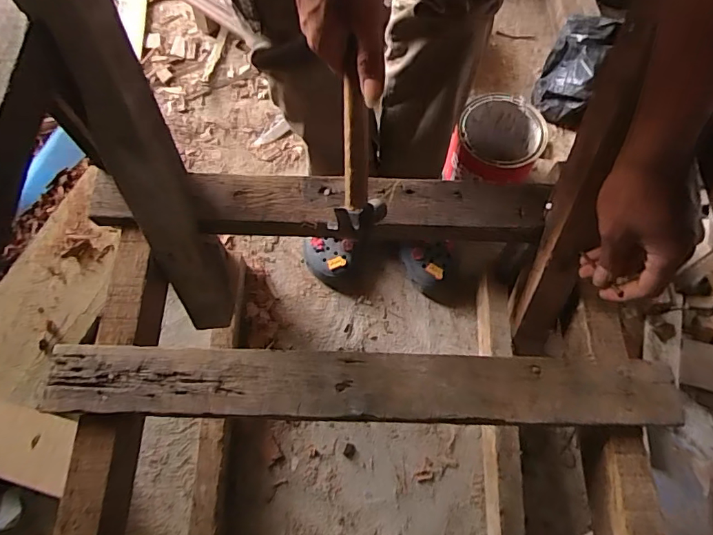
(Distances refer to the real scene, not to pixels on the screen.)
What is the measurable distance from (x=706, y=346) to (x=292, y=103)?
30.59 inches

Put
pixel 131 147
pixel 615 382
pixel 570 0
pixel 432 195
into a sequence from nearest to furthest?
pixel 131 147 → pixel 615 382 → pixel 432 195 → pixel 570 0

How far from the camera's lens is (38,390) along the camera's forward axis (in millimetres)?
754

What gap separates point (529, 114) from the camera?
0.805 m

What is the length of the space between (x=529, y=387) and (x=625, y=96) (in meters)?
0.254

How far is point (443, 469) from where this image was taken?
2.386ft

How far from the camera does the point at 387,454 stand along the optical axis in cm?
74.1

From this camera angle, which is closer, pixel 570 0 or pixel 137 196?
pixel 137 196

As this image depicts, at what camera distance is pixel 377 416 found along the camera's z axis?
1.343 feet

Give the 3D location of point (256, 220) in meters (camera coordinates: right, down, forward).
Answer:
(-0.103, -0.049, 0.475)

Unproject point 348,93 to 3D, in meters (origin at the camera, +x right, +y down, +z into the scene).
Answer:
(-0.006, -0.146, 0.388)

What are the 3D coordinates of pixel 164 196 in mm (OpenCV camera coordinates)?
(-176, -65, 424)

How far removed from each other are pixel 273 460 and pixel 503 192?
539mm

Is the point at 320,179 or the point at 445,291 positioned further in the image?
the point at 445,291

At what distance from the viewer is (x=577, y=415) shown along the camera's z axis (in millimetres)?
414

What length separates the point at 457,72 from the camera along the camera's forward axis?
590mm

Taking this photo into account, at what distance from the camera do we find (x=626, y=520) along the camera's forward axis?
1.297ft

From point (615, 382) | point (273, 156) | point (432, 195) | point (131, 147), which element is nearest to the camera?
point (131, 147)

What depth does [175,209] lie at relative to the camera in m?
0.433

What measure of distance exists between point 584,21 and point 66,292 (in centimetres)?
108.2
